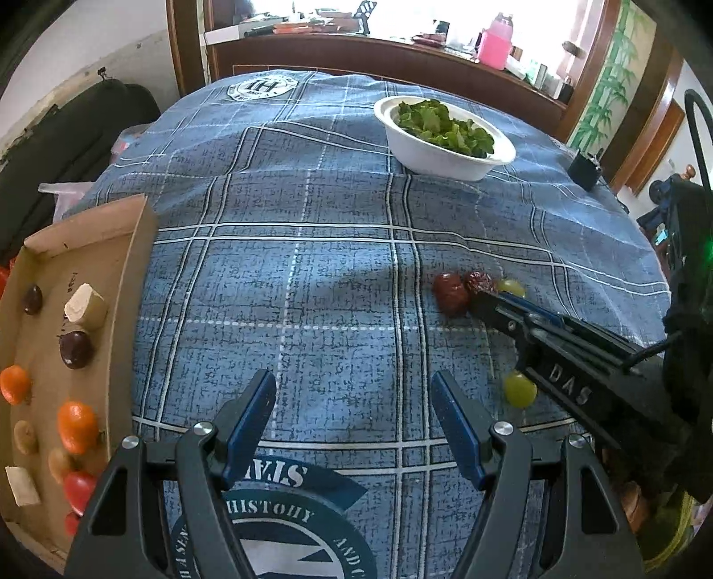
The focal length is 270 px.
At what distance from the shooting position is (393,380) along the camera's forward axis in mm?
150

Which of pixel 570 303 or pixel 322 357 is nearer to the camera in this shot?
pixel 322 357

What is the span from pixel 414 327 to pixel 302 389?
0.08m

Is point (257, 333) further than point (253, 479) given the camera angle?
Yes

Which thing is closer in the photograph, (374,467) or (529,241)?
(374,467)

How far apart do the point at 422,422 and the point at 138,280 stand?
8.27 inches

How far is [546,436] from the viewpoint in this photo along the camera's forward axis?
0.13m

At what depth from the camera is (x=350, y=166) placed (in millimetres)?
243

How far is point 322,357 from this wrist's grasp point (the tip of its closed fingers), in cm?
2.8

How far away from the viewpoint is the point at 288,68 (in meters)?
0.59

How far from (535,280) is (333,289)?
0.17 meters

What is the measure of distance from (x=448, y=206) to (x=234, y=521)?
0.909 ft

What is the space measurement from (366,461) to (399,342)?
7.2cm

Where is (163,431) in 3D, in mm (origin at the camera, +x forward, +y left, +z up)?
(119, 111, -76)

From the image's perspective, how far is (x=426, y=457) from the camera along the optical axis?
5.07 inches

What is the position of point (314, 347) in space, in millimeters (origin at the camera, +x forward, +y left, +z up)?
(156, 22, -27)

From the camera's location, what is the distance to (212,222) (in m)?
0.20

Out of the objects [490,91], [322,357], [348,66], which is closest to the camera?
[322,357]

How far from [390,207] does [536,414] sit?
0.19 metres

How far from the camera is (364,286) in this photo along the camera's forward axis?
6.96 inches

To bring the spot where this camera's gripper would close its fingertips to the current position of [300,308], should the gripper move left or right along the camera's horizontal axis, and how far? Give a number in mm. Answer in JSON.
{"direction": "left", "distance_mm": 32}

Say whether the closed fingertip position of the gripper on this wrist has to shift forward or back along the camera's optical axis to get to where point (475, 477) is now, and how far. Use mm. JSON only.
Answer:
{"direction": "back", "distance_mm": 68}

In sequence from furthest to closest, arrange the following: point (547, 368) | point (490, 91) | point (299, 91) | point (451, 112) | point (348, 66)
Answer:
point (348, 66) > point (490, 91) > point (299, 91) > point (451, 112) > point (547, 368)

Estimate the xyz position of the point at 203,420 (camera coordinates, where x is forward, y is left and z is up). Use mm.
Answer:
(127, 84, -67)

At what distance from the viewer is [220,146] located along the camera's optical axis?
22.3 cm

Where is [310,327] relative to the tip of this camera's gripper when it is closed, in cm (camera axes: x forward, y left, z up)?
(3.1, 2.5, 1.9)

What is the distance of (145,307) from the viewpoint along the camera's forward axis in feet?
0.51
